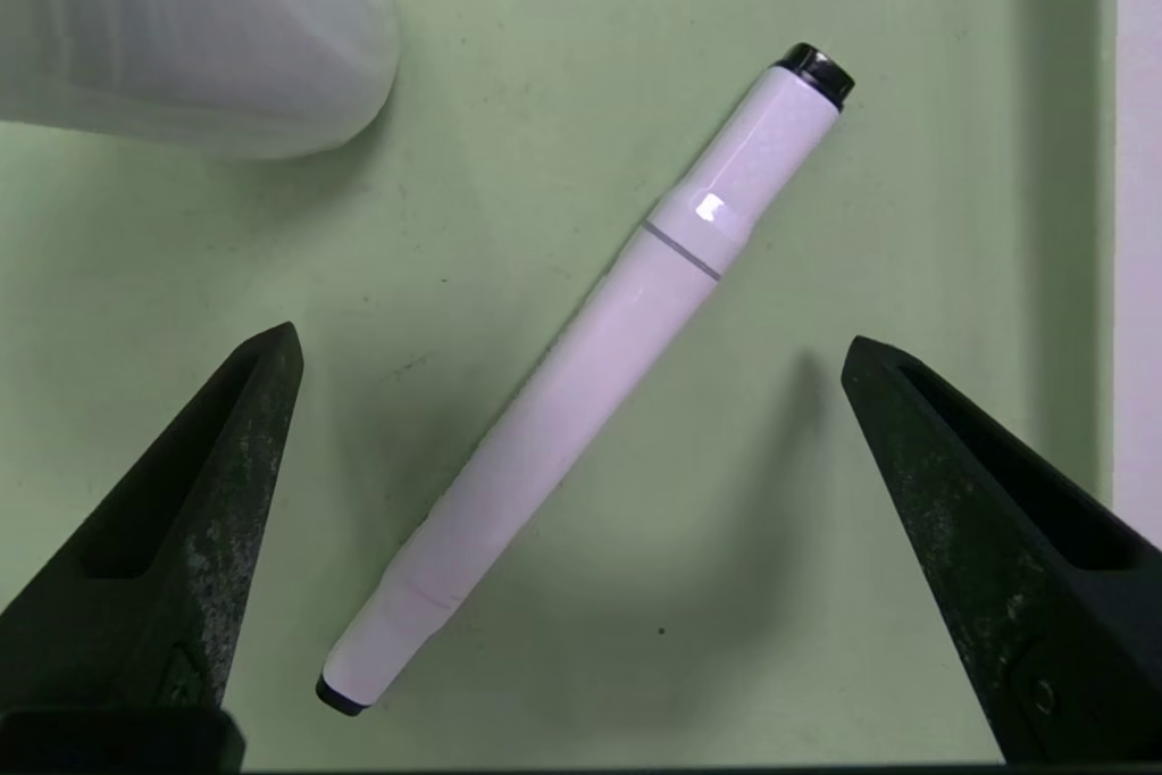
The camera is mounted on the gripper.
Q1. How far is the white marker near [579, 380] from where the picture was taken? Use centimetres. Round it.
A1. 13

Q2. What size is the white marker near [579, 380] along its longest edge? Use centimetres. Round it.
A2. 15

